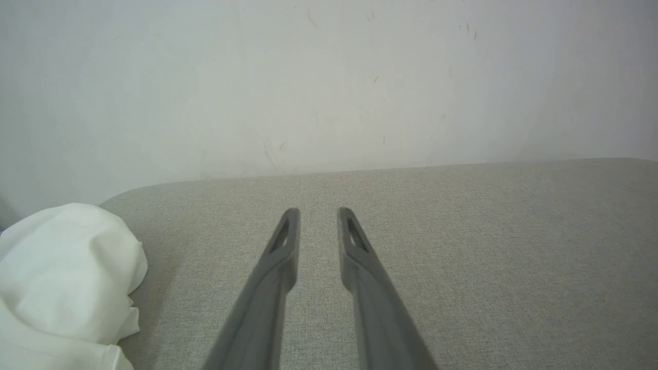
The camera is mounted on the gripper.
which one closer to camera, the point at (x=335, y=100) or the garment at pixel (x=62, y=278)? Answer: The garment at pixel (x=62, y=278).
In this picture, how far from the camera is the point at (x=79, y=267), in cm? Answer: Around 19.4 centimetres.
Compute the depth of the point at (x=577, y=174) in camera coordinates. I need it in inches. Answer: Around 15.7 inches.
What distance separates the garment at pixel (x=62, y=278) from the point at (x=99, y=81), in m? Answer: Around 0.448 metres.
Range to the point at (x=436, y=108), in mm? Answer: Around 532 millimetres.
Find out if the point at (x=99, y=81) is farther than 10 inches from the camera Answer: Yes.
